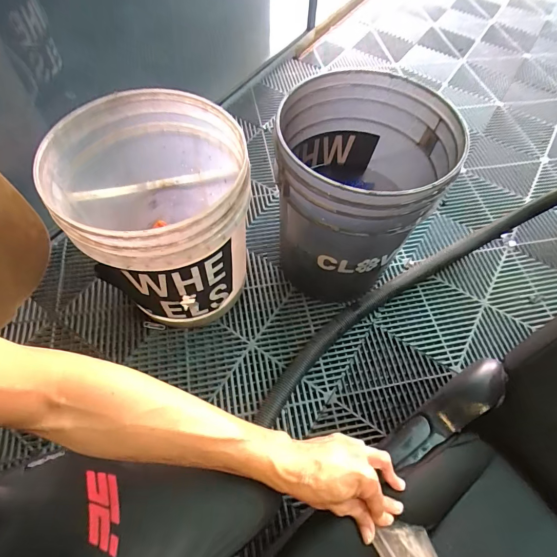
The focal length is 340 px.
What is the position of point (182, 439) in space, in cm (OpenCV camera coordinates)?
(-9.4, 15.7, 33.3)

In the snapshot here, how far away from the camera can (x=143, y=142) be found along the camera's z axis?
2.202ft

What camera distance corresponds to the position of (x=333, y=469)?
14.52 inches

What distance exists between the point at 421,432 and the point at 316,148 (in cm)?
58.6

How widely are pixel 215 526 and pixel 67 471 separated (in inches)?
7.03

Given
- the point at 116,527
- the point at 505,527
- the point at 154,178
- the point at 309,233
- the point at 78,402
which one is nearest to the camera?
the point at 78,402

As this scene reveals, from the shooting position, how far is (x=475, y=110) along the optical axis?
1.110 m

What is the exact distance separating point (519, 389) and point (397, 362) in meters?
0.311

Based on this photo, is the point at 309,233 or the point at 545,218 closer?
the point at 309,233

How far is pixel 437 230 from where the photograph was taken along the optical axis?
910 millimetres

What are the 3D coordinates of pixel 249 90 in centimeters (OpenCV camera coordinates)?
(-11.4, -73.0, 131.9)

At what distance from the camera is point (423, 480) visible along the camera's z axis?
1.455 feet

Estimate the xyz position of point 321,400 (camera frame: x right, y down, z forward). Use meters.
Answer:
(0.089, 0.250, 0.700)

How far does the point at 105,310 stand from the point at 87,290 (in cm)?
8.3

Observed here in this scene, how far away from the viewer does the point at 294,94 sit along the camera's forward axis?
0.589 m

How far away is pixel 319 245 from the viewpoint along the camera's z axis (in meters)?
0.625

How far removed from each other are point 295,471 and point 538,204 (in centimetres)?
82.8

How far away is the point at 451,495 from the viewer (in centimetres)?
44.4

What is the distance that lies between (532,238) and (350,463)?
0.815 meters

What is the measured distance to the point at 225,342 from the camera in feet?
2.518

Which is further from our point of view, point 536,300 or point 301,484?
point 536,300

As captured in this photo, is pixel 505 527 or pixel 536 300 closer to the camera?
pixel 505 527

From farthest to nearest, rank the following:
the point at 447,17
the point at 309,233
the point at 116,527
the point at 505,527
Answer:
1. the point at 447,17
2. the point at 309,233
3. the point at 505,527
4. the point at 116,527
